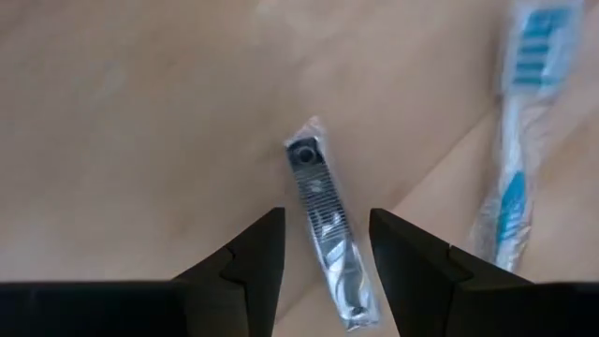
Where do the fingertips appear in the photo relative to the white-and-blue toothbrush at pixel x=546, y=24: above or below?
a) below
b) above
a

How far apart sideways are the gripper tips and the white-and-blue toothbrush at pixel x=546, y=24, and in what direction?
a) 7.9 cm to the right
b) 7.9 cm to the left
a

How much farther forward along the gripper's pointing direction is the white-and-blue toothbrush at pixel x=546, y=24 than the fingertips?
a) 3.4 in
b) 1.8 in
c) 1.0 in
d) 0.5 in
c

